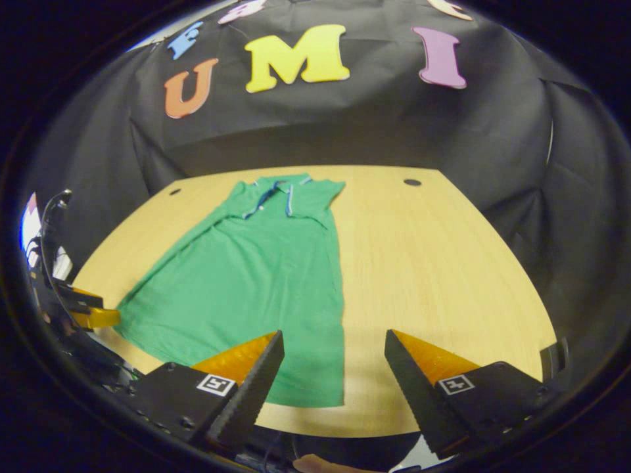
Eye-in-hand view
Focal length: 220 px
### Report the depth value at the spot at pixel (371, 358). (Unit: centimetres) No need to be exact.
19 centimetres

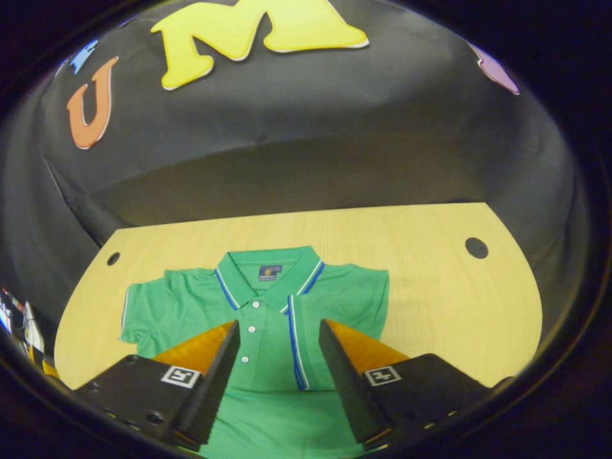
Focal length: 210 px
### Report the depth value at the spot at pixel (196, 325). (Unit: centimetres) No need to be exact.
23 centimetres

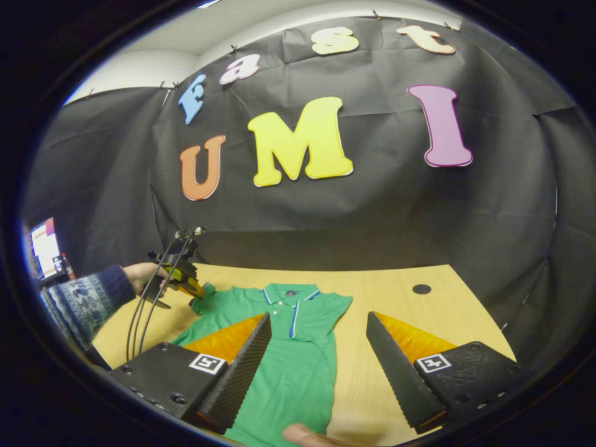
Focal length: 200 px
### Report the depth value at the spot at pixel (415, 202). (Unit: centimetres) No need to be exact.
49 centimetres

